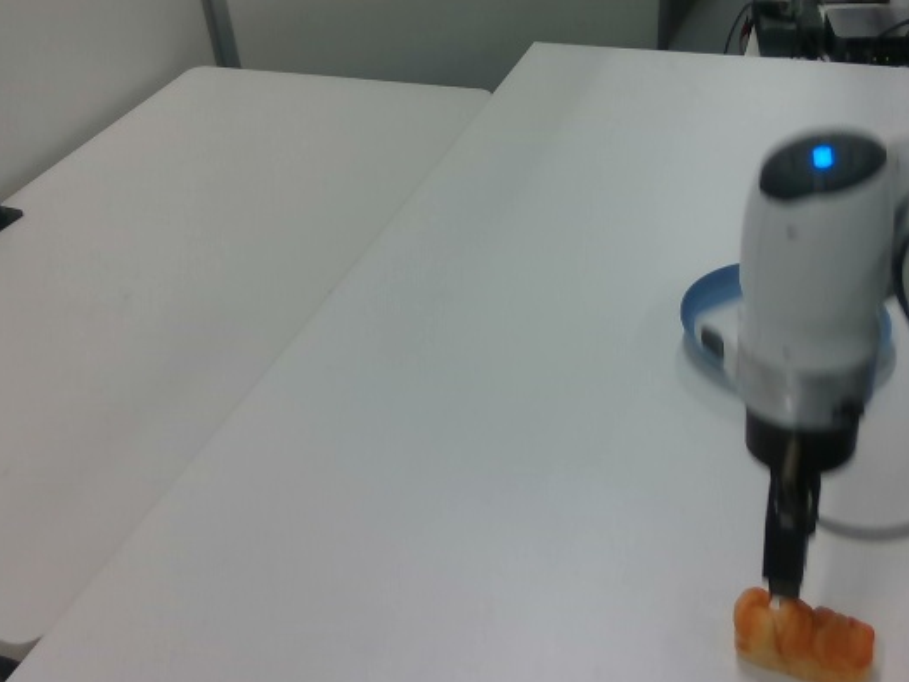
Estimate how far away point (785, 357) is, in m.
0.651
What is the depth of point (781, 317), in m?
0.635
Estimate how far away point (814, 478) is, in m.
0.709
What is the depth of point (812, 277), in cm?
60.8
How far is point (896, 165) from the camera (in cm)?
61.4
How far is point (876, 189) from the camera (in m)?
0.587
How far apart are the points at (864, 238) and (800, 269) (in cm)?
3.9
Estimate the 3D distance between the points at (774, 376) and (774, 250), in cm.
9.1
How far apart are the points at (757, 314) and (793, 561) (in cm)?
18.0
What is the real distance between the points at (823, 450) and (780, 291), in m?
0.133
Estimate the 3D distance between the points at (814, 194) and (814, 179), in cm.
1.1
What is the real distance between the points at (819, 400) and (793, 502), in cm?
10.1
